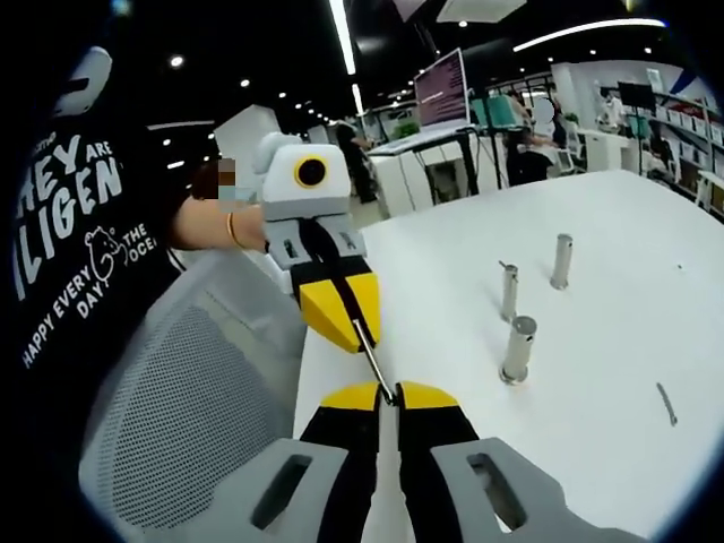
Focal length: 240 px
Operator: Depth reading at point 430,298? Measure in mm. Leave out the unit.
Robot: 295
Operator: Tell me how far into the scene point 363,274 sits, measured from the camera. Measure in mm. Leave out the unit.
Robot: 153
Operator: Along the viewing direction, how far away is point 333,316? Measure in mm. Leave out the unit.
Robot: 125
Operator: distance camera point 236,367
Measure in mm. Leave out the unit.
Robot: 210
